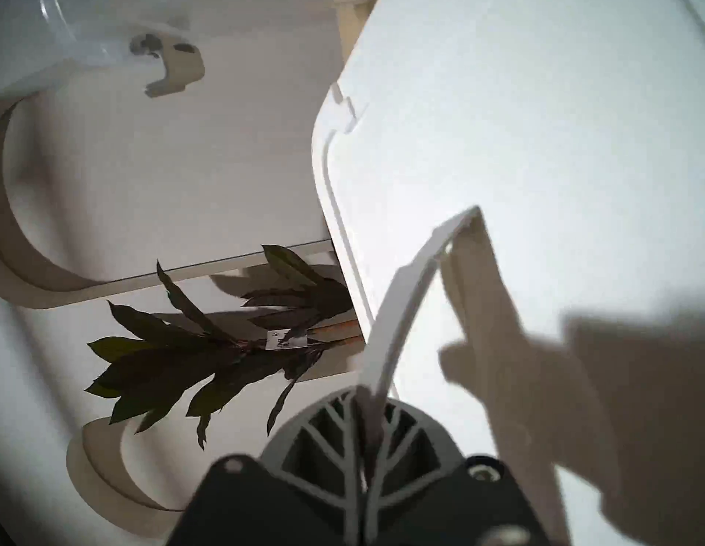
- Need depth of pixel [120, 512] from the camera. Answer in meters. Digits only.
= 1.558
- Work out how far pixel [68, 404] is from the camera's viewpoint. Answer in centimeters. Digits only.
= 129.7
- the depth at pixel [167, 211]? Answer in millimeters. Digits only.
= 1339
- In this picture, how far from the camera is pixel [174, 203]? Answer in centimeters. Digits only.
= 133.5
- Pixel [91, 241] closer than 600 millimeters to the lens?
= No
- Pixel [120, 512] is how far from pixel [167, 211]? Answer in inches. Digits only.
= 60.5
